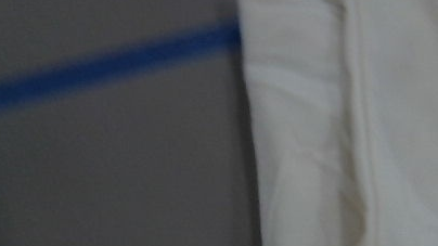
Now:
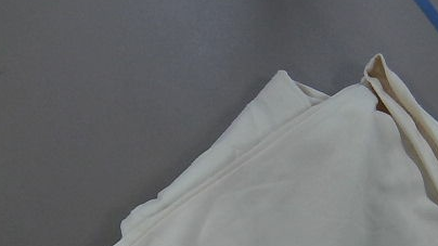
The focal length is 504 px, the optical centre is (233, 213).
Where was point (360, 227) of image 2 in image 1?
out of view
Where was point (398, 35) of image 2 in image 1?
out of view
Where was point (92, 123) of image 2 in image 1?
out of view
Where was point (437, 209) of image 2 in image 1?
out of view
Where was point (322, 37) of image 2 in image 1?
out of view
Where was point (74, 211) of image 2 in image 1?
out of view
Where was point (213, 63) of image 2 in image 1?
out of view
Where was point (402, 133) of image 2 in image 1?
out of view
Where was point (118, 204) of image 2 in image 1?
out of view
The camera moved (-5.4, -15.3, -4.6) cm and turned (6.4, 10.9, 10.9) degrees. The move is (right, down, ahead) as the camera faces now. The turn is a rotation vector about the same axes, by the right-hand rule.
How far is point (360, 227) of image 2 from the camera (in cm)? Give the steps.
Same point in image 1: out of view, so can't triangulate
Estimated depth ~ 29.4 cm
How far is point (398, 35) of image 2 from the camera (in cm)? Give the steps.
Same point in image 1: out of view, so can't triangulate
Estimated depth ~ 34.3 cm
